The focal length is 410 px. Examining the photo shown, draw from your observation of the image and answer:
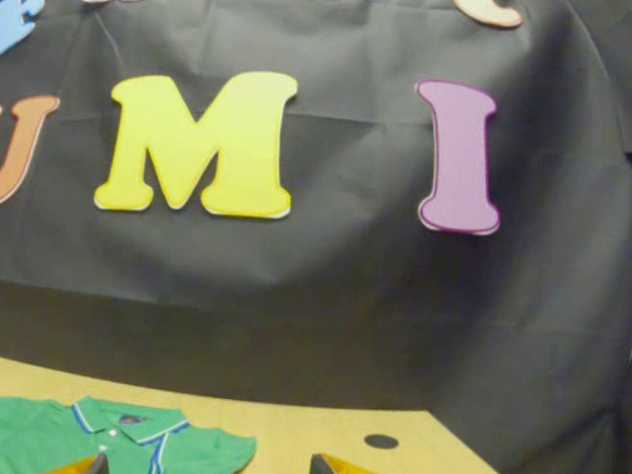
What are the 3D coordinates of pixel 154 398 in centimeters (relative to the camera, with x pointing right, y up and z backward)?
(-26.5, -31.1, -58.6)

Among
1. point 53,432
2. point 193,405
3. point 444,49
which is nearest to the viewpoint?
point 53,432

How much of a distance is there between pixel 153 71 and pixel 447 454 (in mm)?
941

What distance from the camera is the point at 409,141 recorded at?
26.97 inches

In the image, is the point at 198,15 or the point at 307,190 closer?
the point at 307,190

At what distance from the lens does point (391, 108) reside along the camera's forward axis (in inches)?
27.85

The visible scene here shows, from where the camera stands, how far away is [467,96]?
27.65 inches

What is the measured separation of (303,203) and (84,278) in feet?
1.337

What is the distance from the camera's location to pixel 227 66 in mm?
728

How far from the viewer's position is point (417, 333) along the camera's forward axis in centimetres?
66.7

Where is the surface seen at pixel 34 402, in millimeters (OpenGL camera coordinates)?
(-403, -271, -430)

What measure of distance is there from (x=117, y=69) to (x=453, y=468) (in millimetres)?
1015

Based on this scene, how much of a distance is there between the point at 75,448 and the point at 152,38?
889mm

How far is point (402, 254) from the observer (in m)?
0.660

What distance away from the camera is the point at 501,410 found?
63.3 cm

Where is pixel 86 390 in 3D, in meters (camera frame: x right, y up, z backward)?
(-0.379, -0.294, -0.547)

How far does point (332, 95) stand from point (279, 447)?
67.6 cm

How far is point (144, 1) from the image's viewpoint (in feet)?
2.486

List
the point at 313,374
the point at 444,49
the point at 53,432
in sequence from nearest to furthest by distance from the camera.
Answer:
1. the point at 53,432
2. the point at 313,374
3. the point at 444,49

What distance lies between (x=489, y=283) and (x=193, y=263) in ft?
1.700

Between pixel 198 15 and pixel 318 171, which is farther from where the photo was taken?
pixel 198 15

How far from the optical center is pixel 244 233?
2.147 ft
